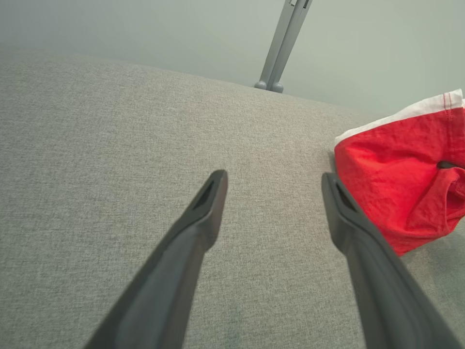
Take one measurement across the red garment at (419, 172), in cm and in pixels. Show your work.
Physical size: about 13.8 cm
Opposite edges: (396, 114), (445, 234)
Size in the image = sqrt((445 - 396)^2 + (234 - 114)^2) = 130 px
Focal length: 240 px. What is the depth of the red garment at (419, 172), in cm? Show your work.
Distance from the camera = focal length * physical size / size in the image = 240 * 13.8 / 130 = 25.5 cm
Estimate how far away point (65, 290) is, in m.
0.145
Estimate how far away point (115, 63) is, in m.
0.327
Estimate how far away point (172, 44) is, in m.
0.576
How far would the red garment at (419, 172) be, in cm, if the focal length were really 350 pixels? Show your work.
Distance from the camera = focal length * physical size / size in the image = 350 * 13.8 / 130 = 37.2 cm
